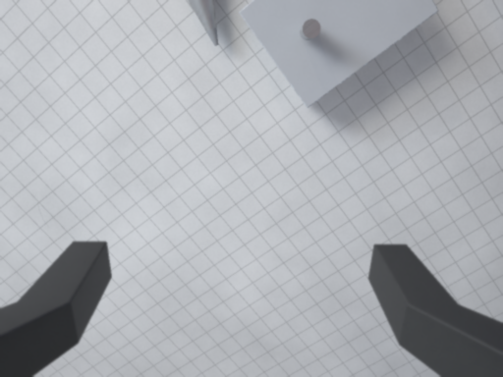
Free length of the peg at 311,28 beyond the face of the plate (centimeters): 1.8
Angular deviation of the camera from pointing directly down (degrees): 18
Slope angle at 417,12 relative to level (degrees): 0
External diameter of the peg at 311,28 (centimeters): 0.7
